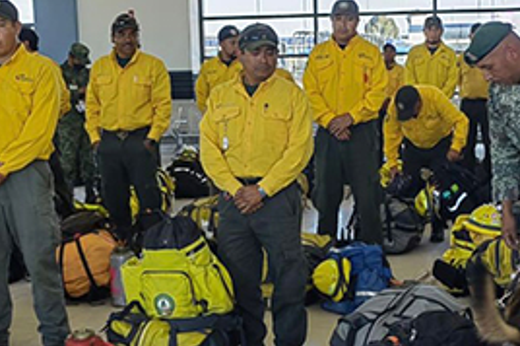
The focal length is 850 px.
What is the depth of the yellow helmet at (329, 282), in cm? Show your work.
Opposite edges: (335, 257), (335, 302)
Actual size ≈ 25.9 cm
Apparent size = 302 - 257 = 45 px
Distance from the camera = focal length · actual size / apparent size = 850 · 25.9 / 45 = 489.2 cm
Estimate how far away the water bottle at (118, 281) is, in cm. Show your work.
Opposite edges: (123, 247), (114, 306)
Actual size ≈ 36.5 cm
Apparent size = √((123 - 114)² + (306 - 247)²) = 60 px
Distance from the camera = focal length · actual size / apparent size = 850 · 36.5 / 60 = 517.1 cm
